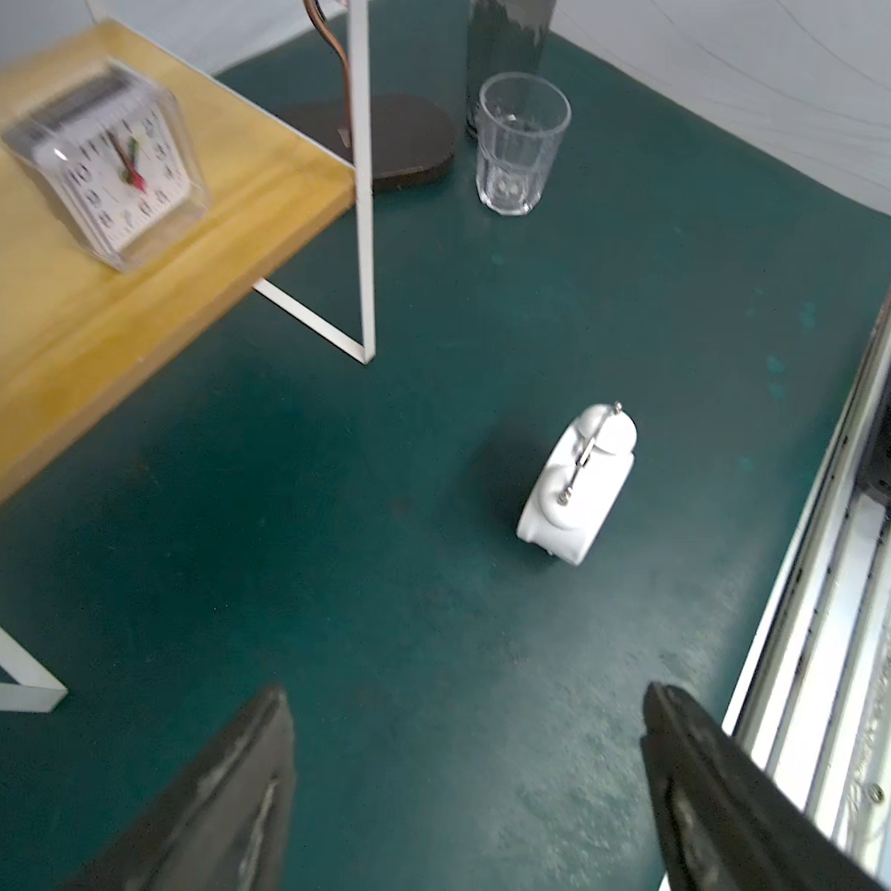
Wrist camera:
Measured from the camera, the square clock seen at 98,143 is 195 mm away.
The gripper, to aim squarely at the square clock seen at 98,143, must move in the image up.
With respect to the fingers, the square clock seen at 98,143 is located on the left.
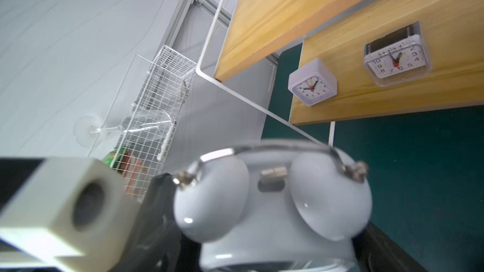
Measured from the camera, the white square clock seen at 312,83 is 287 mm away.
The gripper, to aim squarely at the white square clock seen at 312,83, must move in the image up.
With respect to the fingers, the white square clock seen at 312,83 is located on the right.
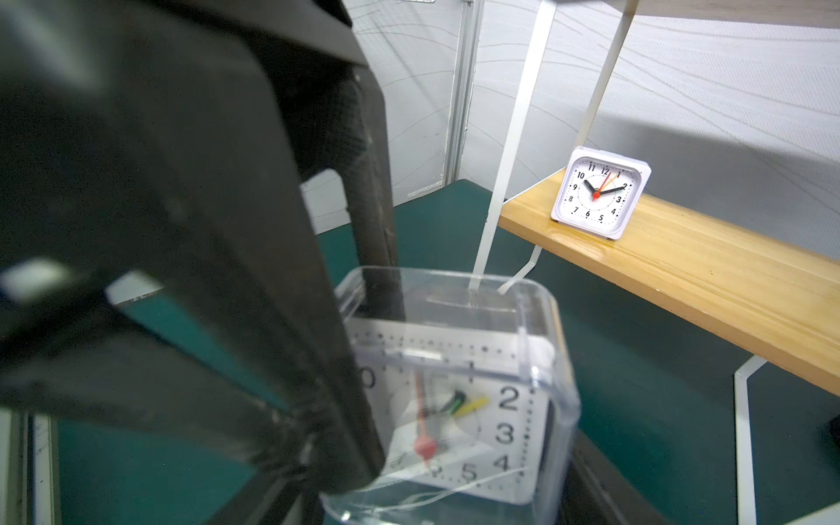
Measured from the camera, the white square clock seen at 605,179 is 244 mm away.
The gripper, to aim squarely at the white square clock seen at 605,179, must move in the image up.
With respect to the fingers, the white square clock seen at 605,179 is located on the right.
